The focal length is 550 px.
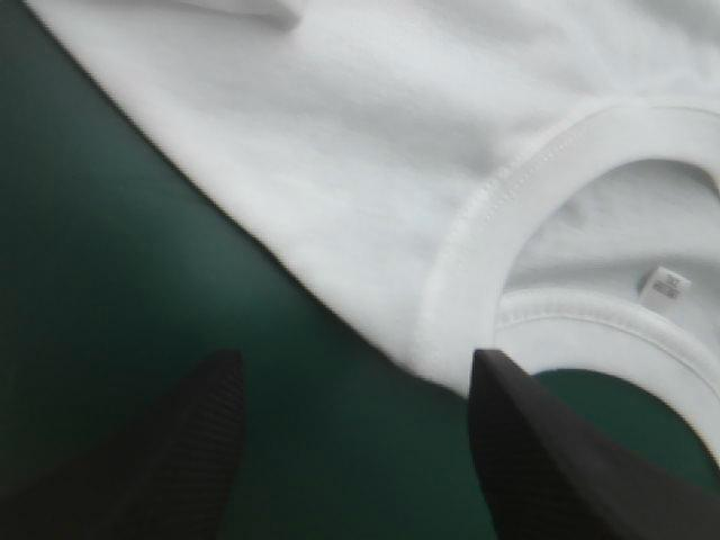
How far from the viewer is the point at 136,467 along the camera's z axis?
74 mm

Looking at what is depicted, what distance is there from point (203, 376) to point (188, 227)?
5.4 cm

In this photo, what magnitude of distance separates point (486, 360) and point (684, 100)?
15.1 cm

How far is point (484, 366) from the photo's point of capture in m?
0.107

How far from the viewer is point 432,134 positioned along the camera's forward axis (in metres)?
0.166

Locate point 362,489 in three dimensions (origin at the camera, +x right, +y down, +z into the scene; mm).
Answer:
(2, 71, 161)

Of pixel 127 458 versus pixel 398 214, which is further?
pixel 398 214

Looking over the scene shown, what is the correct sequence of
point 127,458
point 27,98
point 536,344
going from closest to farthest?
point 127,458 < point 27,98 < point 536,344

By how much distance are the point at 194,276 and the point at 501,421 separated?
0.279 ft

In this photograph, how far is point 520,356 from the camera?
0.178 metres

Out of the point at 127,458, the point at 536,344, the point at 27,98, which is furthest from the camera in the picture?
the point at 536,344

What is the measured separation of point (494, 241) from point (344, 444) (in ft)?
0.249

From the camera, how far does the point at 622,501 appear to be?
0.066 meters

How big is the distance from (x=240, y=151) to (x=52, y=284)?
0.055 m

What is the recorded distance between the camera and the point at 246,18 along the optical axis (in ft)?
0.474

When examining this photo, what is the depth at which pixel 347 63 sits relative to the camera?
0.514ft

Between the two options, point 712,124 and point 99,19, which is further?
point 712,124

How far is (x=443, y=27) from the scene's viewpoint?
0.168m

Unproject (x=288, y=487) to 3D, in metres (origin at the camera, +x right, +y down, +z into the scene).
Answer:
(-0.018, 0.067, 0.153)

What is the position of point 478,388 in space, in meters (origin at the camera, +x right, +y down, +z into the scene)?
(0.024, 0.029, 0.111)

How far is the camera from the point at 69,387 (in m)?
0.134

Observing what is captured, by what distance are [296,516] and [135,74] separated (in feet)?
0.405

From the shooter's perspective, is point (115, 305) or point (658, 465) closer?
point (115, 305)
